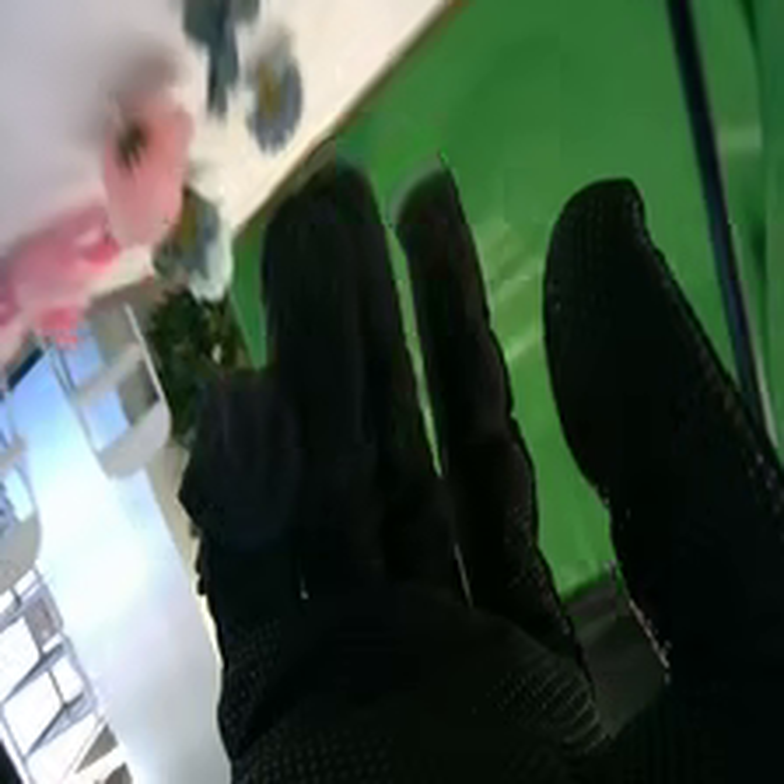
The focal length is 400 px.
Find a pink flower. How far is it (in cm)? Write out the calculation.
Location: (145, 159)
Endpoints: (102, 165), (182, 174)
Size in the image = sqrt((182 - 102)**2 + (174 - 165)**2) = 81 px
Physical size ~ 3.5 cm
Distance from the camera = focal length * physical size / size in the image = 400 * 3.5 / 81 = 17.3 cm
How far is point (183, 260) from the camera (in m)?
0.256
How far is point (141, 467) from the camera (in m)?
2.531
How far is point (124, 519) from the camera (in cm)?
271.7
